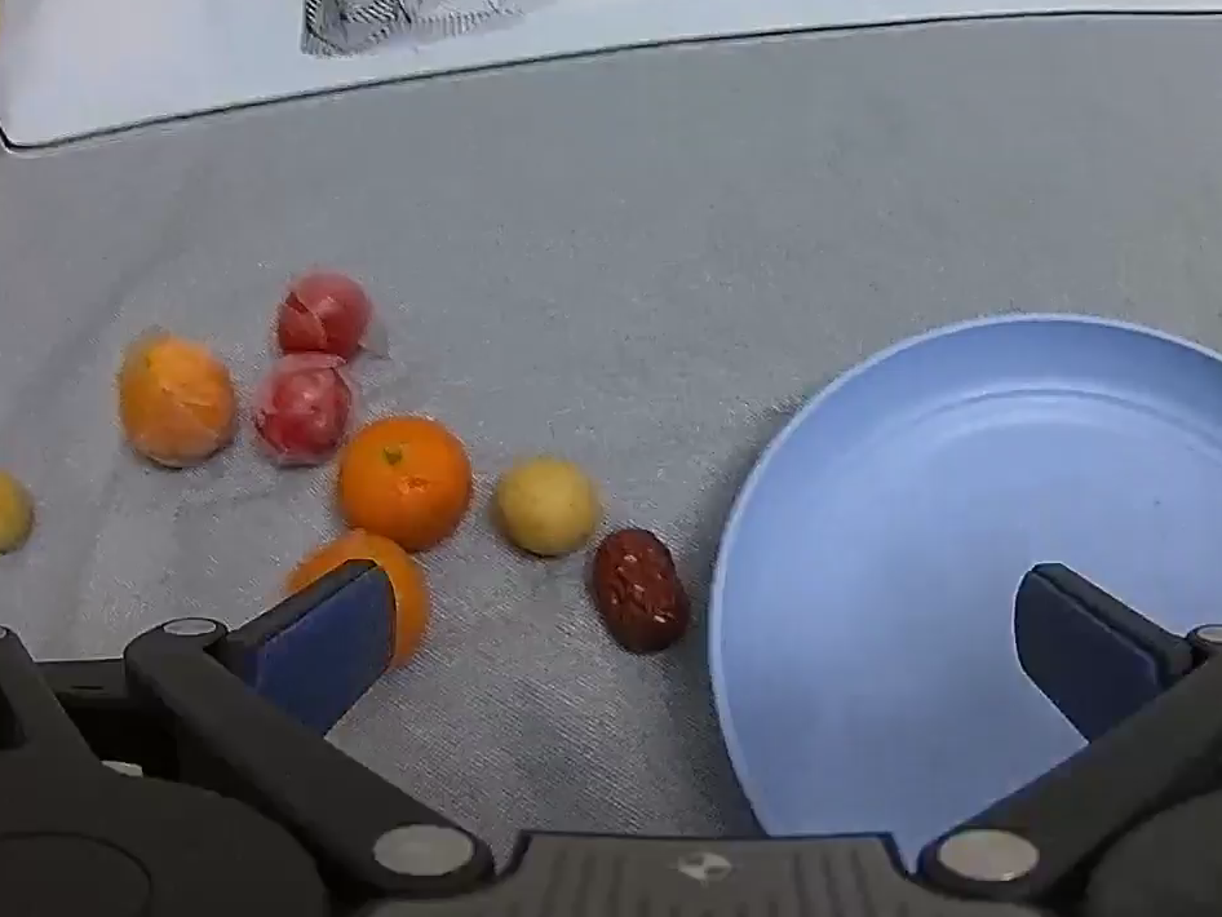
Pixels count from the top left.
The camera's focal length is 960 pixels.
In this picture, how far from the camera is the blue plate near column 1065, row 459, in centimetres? 27.1
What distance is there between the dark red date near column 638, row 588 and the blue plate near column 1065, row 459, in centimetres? 13.0
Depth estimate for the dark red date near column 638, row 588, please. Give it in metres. 0.239
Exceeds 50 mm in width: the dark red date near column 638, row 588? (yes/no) no
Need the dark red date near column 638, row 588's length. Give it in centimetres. 3.4
